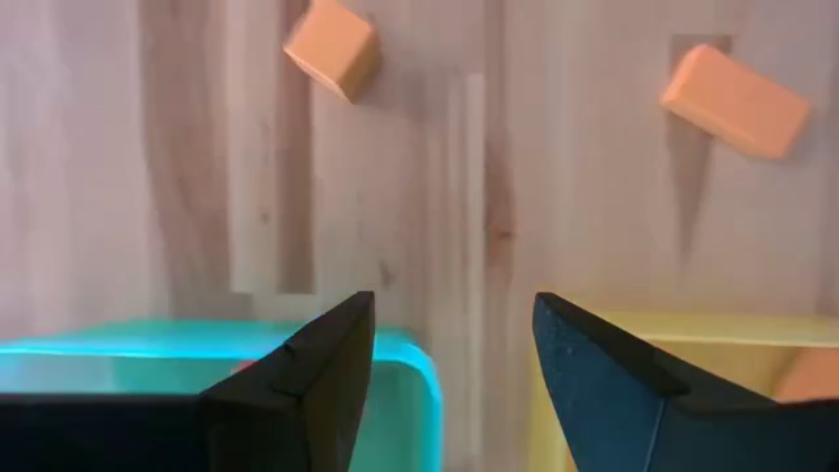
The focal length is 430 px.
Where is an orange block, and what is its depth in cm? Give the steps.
Location: (729, 100)
Edges: (677, 71), (795, 137)
Size in pixels = sqrt((795 - 677)^2 + (137 - 71)^2) = 135 px
Real size ≈ 6.5 cm
Distance = focal length * real size / size in pixels = 430 * 6.5 / 135 = 20.7 cm
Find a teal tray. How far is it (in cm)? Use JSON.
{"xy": [42, 367], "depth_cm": 22.7}
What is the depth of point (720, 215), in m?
0.220
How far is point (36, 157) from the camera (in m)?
0.220
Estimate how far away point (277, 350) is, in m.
0.072
